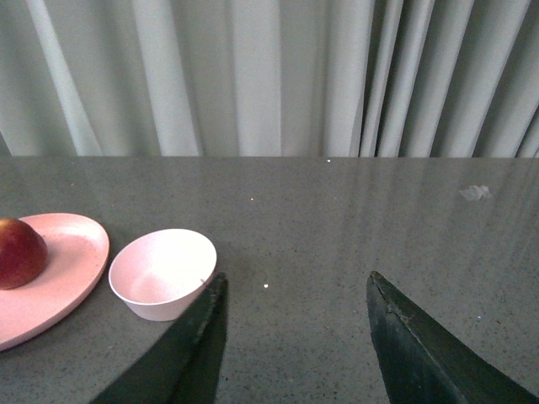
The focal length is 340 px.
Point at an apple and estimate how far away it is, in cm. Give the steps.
Pixel: (23, 248)
Opposite edges: (24, 222), (24, 284)
Span in the image = 284 - 222 = 62 px
Physical span ~ 7.5 cm
Depth = focal length * physical span / span in the image = 340 * 7.5 / 62 = 41.1 cm
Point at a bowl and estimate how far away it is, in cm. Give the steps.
Pixel: (163, 269)
Opposite edges: (128, 306), (196, 232)
Span in the image = sqrt((196 - 128)**2 + (306 - 232)**2) = 100 px
Physical span ~ 12.1 cm
Depth = focal length * physical span / span in the image = 340 * 12.1 / 100 = 41.1 cm
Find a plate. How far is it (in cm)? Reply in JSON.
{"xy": [34, 306], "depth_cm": 38.1}
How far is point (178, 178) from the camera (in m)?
0.646
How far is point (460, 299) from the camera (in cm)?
39.4
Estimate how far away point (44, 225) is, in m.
0.491
